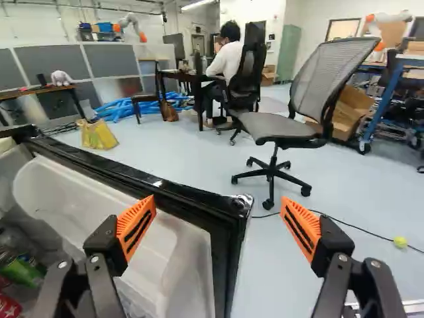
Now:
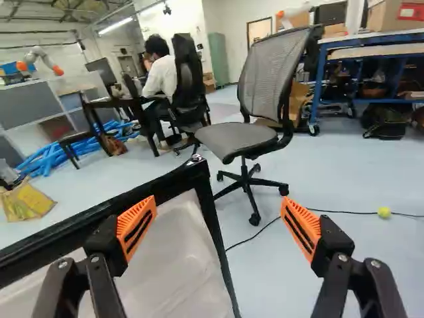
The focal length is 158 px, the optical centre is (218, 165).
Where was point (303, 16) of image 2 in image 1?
[396, 25]
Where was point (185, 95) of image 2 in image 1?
[242, 81]
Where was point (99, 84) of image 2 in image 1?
[171, 56]
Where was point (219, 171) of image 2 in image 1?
[250, 157]
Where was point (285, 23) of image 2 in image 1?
[372, 28]
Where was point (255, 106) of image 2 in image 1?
[303, 104]
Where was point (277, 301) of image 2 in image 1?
[263, 266]
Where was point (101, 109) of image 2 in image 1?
[168, 79]
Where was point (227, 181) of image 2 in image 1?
[255, 167]
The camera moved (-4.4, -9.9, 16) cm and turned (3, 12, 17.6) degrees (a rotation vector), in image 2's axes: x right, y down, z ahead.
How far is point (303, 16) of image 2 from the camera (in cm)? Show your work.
In image 1: (396, 25)
Lens distortion: too large to triangulate
Depth ≈ 377.9 cm
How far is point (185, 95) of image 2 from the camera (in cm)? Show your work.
In image 1: (242, 81)
Lens distortion: small
Without the rotation = (242, 81) rotated by (-3, -12, -17.6) degrees = (184, 92)
Disparity in y = 92 - 95 = -3 px, too small to triangulate
Depth ≈ 161.4 cm
